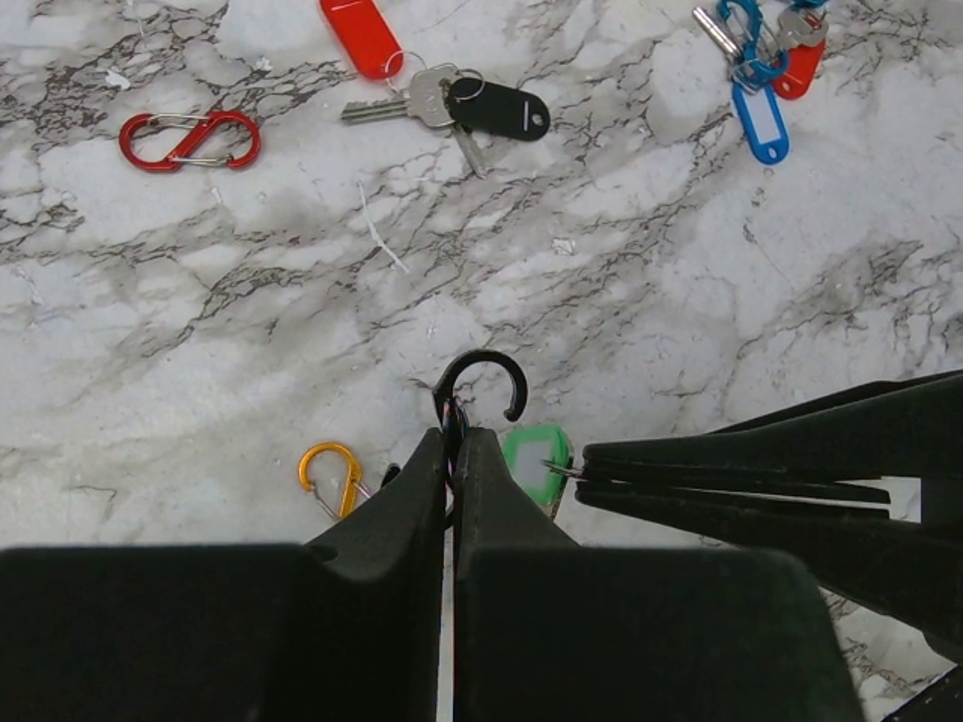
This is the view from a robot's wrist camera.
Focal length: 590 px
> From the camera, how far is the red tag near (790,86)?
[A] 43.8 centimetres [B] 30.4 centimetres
[B] 30.4 centimetres
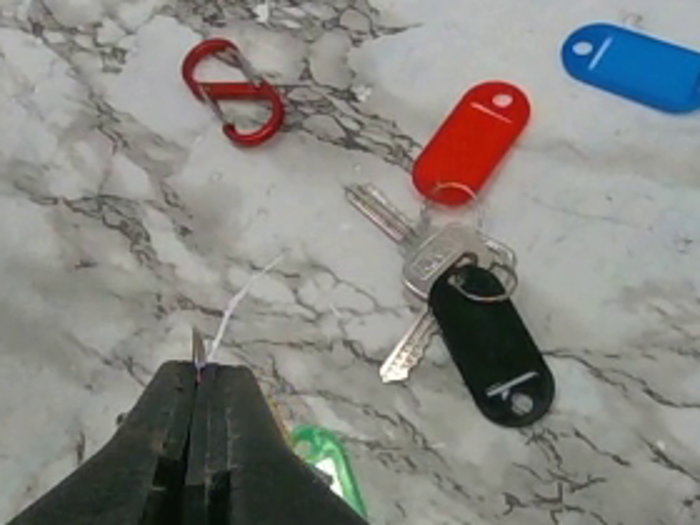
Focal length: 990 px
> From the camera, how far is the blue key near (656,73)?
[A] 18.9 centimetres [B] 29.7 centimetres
[B] 29.7 centimetres
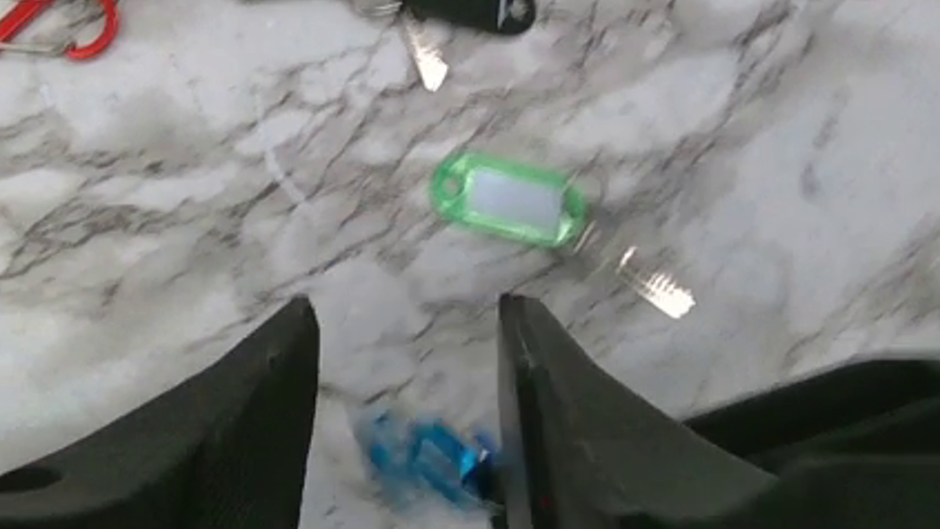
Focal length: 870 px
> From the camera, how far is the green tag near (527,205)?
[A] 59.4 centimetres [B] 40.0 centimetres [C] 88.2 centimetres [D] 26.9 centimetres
[D] 26.9 centimetres
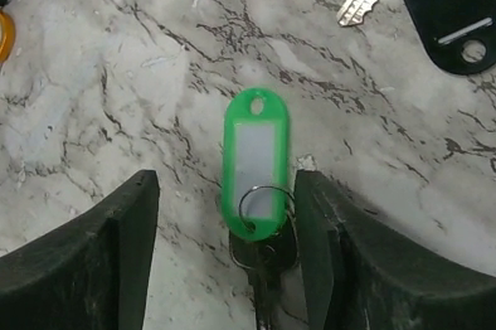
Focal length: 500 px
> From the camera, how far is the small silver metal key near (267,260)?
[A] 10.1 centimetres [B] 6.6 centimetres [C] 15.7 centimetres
[C] 15.7 centimetres
